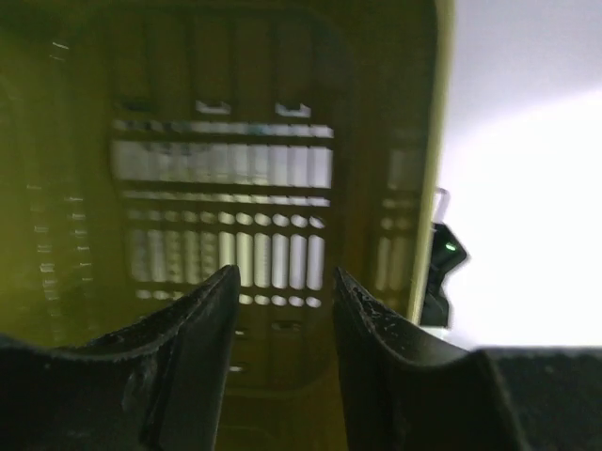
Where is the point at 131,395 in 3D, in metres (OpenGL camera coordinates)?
(-0.027, -0.026, -0.058)

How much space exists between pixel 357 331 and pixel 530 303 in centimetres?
95.6

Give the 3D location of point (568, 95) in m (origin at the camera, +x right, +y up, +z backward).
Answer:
(0.536, 0.265, -0.727)

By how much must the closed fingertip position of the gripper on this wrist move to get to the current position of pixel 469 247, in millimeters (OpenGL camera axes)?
(414, -29, -746)

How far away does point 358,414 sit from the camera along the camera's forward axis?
9.1 centimetres

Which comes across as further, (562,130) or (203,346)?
(562,130)

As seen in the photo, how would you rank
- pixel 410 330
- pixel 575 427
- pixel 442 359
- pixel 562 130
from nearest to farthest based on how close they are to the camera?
pixel 575 427
pixel 442 359
pixel 410 330
pixel 562 130

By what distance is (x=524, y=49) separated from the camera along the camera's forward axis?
2.394 ft

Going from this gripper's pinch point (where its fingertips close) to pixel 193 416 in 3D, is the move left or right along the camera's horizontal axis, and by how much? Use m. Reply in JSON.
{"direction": "left", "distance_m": 0.028}

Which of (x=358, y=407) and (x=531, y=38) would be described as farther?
(x=531, y=38)

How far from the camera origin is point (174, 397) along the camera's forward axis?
7.8 centimetres

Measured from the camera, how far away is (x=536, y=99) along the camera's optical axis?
749mm

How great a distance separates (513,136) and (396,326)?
2.799ft

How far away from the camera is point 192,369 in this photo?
0.090m

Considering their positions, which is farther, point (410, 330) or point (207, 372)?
point (207, 372)

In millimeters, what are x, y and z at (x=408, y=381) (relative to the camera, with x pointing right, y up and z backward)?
(15, -21, -51)

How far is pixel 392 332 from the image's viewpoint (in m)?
0.081

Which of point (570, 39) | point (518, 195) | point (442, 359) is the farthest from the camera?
point (518, 195)

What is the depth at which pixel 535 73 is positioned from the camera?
73.6 cm

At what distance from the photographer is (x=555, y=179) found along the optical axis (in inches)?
30.73

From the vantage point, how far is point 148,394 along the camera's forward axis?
64mm

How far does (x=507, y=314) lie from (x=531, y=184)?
12.65 inches

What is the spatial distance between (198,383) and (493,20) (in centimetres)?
88.9

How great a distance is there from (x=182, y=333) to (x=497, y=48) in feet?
2.893

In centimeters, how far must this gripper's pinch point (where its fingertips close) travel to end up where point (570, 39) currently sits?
84.0

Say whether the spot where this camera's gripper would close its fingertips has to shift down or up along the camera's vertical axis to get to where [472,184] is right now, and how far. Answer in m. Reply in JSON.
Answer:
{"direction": "up", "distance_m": 0.118}

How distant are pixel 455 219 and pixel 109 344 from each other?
89.6 centimetres
